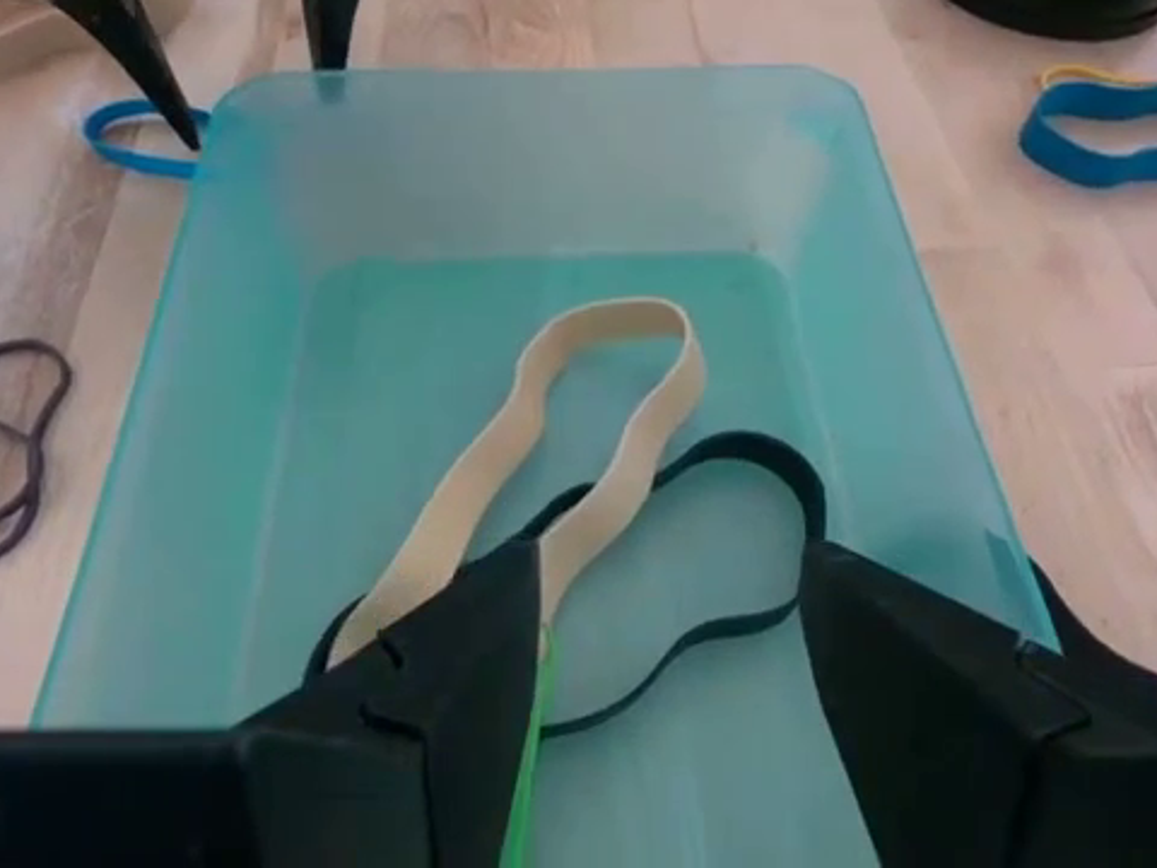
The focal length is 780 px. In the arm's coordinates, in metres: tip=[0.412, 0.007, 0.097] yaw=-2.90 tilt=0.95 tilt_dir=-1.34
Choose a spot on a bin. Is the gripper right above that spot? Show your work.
Bin: pixel (538, 242)
Where the gripper would land: (633, 740)
Gap right in the picture ≈ -0.029 m
Gap up in the picture ≈ 0.166 m
Picture right, in the arm's axes = (cos(yaw), sin(yaw)) = (cos(-2.90), sin(-2.90)) = (-0.971, -0.239)
Picture up, in the arm's axes = (-sin(yaw), cos(yaw)) = (0.239, -0.971)
Move = gap right × picture right + gap up × picture up = -0.029 × (-0.971, -0.239) + 0.166 × (0.239, -0.971) = (0.068, -0.154) m
Target = tip + move = (0.412, 0.007) + (0.068, -0.154) = (0.480, -0.147) m
Distance to move = √(0.068² + (-0.154)²) = 0.168 m
Lined up (within 0.02 m)? 0.168 ≥ 0.02, so no
